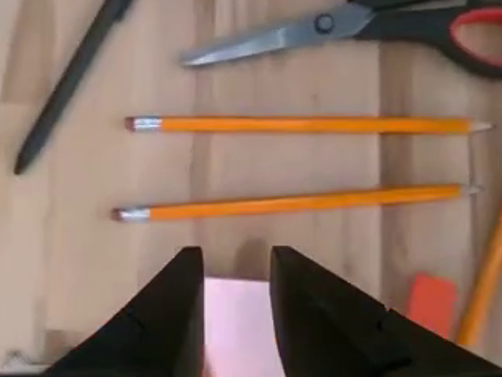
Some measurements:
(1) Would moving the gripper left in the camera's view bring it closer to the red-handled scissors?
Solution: no
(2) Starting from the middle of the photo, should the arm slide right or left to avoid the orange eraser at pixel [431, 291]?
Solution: left
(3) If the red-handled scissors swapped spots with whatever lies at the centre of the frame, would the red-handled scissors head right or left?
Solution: left
